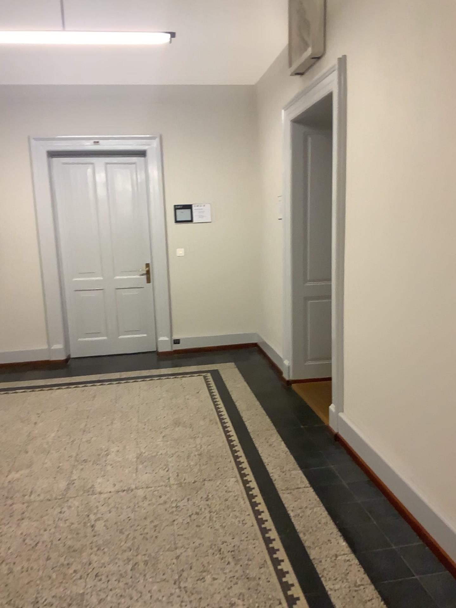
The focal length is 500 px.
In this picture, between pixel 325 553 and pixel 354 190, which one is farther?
pixel 354 190

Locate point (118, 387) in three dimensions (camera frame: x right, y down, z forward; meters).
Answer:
(-1.01, 0.84, 4.69)

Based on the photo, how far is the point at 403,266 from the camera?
2539 millimetres

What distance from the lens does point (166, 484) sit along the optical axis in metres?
2.94

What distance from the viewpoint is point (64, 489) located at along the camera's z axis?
9.57 ft

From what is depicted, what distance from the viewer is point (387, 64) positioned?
8.63ft

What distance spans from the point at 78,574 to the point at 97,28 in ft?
11.0

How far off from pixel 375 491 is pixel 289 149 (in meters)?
2.80

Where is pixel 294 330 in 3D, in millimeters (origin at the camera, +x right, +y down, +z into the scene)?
(616, 299, 4594)

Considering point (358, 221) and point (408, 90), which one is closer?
point (408, 90)

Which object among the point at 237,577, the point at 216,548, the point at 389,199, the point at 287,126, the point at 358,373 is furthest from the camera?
the point at 287,126

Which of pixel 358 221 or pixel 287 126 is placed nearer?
pixel 358 221

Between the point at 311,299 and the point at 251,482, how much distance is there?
2075 millimetres

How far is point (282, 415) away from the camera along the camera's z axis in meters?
3.88

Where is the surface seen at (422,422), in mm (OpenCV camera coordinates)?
(937, 601, 2412)

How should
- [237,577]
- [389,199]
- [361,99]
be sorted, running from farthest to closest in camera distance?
[361,99] → [389,199] → [237,577]

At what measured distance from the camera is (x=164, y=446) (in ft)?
11.2

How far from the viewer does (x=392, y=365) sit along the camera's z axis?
273 centimetres

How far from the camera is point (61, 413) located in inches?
160

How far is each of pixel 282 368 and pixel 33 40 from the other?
10.9 ft

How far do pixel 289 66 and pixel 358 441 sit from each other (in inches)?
121

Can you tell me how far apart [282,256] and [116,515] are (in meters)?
2.72

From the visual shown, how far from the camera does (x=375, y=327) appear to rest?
9.63 ft
